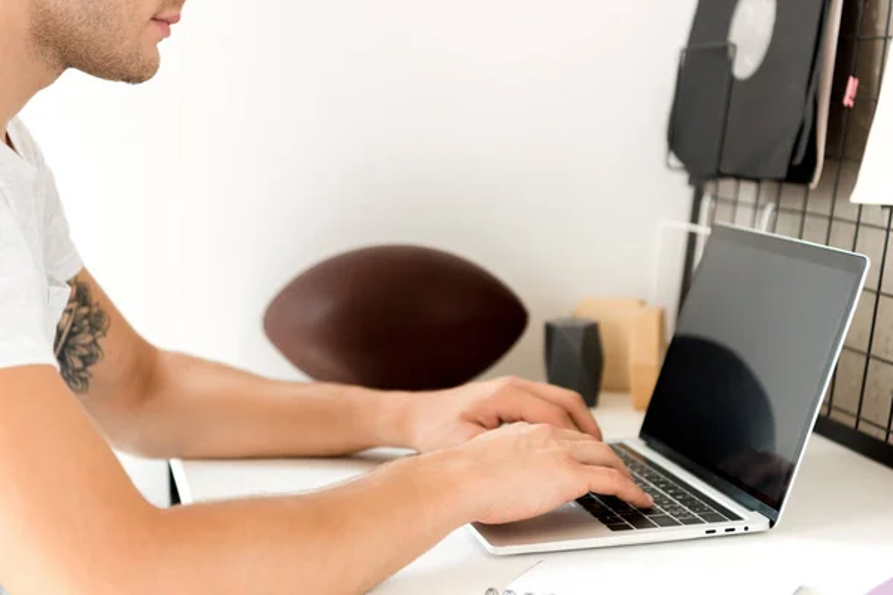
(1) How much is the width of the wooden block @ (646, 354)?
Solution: Approximately 0.03 meters
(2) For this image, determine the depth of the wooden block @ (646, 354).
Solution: Approximately 1.44 meters
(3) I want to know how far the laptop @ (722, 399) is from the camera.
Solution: Approximately 1.20 meters
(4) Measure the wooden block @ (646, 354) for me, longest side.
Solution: Approximately 0.10 meters
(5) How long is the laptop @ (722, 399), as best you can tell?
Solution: Approximately 0.29 meters
